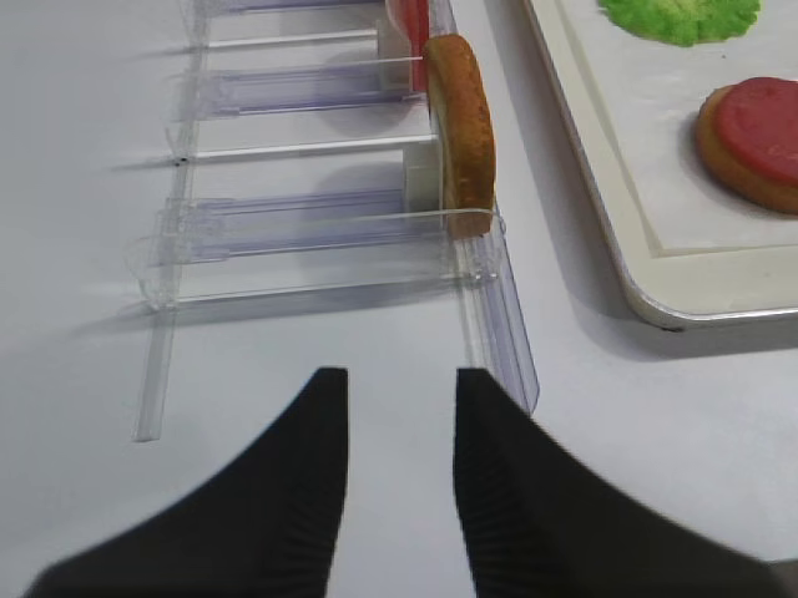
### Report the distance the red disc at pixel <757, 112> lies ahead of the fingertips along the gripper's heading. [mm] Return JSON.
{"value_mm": 257}

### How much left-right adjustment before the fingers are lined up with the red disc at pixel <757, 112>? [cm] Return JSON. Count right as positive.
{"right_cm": 20.6}

